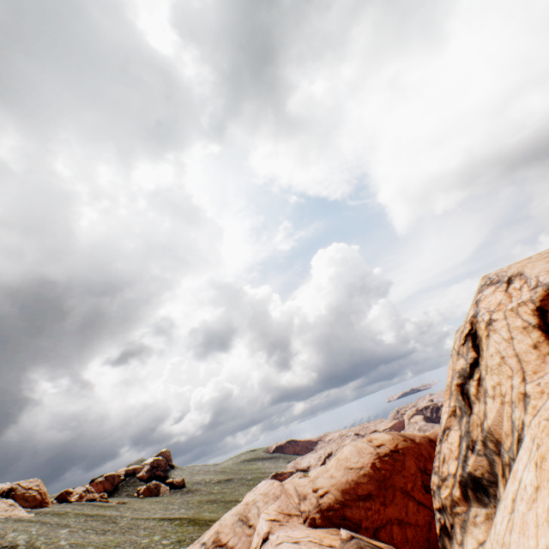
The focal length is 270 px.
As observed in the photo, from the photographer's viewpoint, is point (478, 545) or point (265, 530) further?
point (265, 530)

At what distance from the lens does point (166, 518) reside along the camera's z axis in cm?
5375

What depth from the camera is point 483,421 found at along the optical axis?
430 inches

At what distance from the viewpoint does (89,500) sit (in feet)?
205

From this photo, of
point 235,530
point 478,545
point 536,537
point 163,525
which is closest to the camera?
point 536,537

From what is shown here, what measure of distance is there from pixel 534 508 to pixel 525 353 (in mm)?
4578

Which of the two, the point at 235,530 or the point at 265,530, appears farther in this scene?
the point at 235,530

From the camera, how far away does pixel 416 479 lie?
17078mm

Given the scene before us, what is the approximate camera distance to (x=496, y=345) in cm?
1091

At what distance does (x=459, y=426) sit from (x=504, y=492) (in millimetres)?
3618

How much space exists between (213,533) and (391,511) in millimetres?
11090

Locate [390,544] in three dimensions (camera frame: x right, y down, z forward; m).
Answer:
(6.49, 15.06, 15.32)

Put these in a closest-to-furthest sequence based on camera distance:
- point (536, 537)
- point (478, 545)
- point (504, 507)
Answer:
point (536, 537) < point (504, 507) < point (478, 545)

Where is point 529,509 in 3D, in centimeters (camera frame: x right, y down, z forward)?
(681, 626, 733)

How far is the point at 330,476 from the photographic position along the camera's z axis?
744 inches

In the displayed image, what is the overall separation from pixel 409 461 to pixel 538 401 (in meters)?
12.3

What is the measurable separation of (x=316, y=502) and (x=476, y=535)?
993 centimetres

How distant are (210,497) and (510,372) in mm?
89861

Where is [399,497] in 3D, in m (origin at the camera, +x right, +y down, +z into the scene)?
(7.53, 13.48, 16.56)

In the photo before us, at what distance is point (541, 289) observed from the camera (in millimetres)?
9516

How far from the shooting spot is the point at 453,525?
444 inches

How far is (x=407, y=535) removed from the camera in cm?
1551

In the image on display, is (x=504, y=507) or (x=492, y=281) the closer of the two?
(x=504, y=507)
